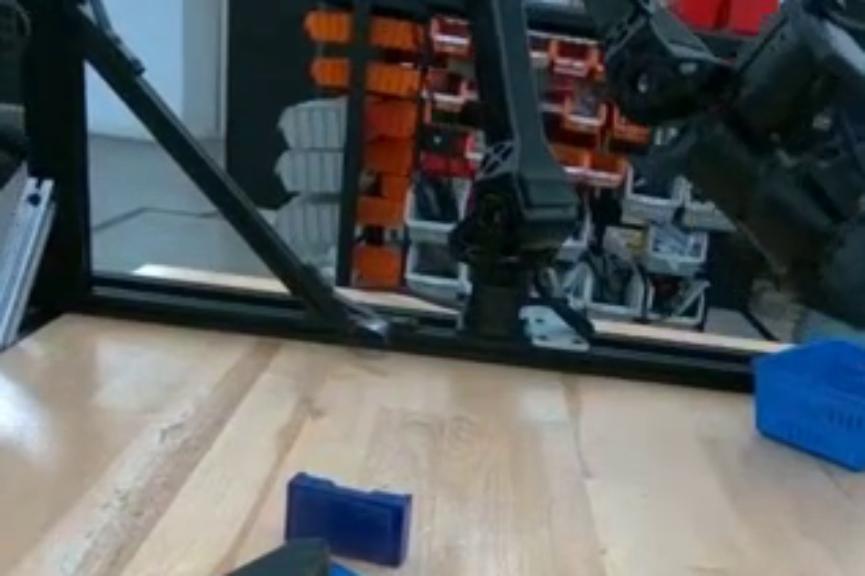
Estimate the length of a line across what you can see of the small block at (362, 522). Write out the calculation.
Physical size ~ 6.2 cm
Edges: (287, 507), (407, 532)
Size in pixels = sqrt((407 - 287)**2 + (532 - 507)**2) = 123 px
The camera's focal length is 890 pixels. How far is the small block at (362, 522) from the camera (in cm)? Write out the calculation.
Distance from the camera = focal length * physical size / size in pixels = 890 * 6.2 / 123 = 44.9 cm
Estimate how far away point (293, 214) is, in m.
2.774
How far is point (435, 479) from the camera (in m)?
0.544
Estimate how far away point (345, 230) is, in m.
2.658
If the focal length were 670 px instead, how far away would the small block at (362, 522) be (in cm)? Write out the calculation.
Distance from the camera = focal length * physical size / size in pixels = 670 * 6.2 / 123 = 33.8 cm
